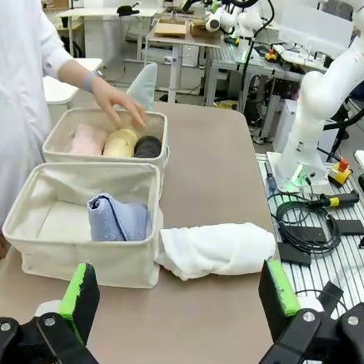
The dark grey roll located at (148, 147) is at a depth of 76 cm.
The Euclidean distance from the surface at (267, 80) to the dark grey roll located at (148, 147) measures 219 cm.
From the viewpoint of this photo, the surface at (39, 354) is 9 cm away.
Taking the surface at (306, 60) as the reference, the surface at (114, 48) is farther away by 162 cm.
Along the camera's viewing axis, the surface at (126, 264) is 50 cm out.
